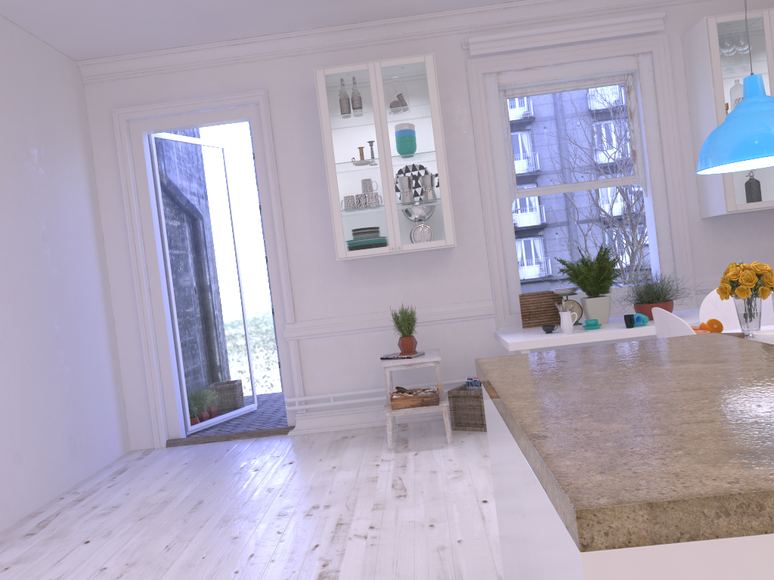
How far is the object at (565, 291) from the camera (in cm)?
451.5
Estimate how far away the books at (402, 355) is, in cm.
452.2
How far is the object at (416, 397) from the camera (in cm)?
428.6
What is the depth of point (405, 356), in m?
4.517
